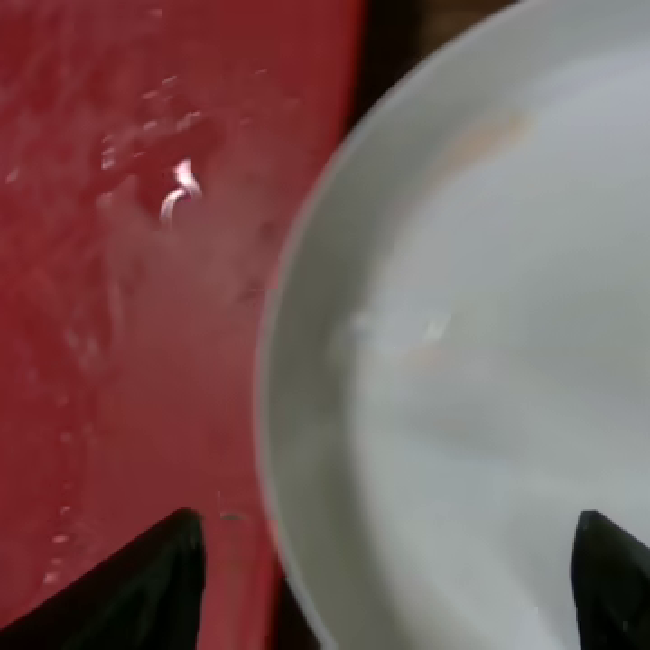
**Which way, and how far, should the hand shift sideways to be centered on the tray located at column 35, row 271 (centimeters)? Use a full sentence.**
The off-center distance of the tray located at column 35, row 271 from the gripper centerline is 13.4 centimeters left.

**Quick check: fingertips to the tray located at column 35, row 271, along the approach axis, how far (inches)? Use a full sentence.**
The gripper's remaining advance to be level with the tray located at column 35, row 271 is 5.3 inches.

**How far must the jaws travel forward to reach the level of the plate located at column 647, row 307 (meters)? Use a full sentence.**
The forward offset of the plate located at column 647, row 307 from the gripper's fingertips along the tool axis is 0.061 meters.

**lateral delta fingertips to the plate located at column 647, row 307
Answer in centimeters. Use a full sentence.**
To line the gripper up with the plate located at column 647, row 307, it needs to move 6.3 centimeters right.

